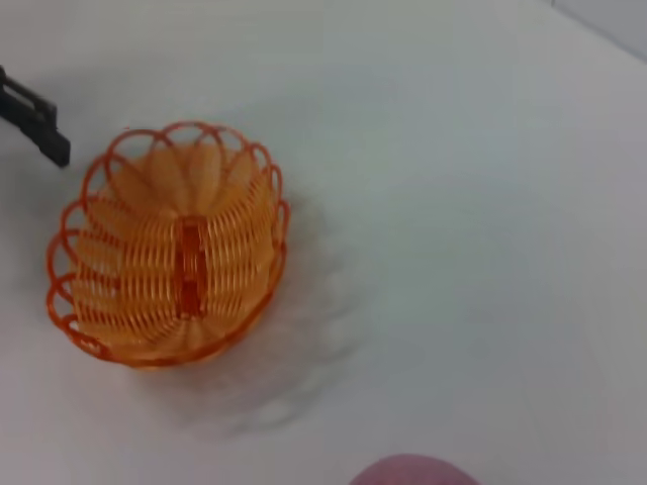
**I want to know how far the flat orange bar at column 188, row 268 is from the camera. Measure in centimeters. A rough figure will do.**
36 cm

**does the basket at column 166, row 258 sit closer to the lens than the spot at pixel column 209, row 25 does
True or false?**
true

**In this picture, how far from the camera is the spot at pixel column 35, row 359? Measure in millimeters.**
332 mm

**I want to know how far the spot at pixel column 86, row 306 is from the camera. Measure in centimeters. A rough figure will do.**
31 cm

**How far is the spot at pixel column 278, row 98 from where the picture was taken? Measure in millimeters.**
470 mm

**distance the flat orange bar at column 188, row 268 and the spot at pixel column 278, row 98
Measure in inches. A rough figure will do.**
7 in

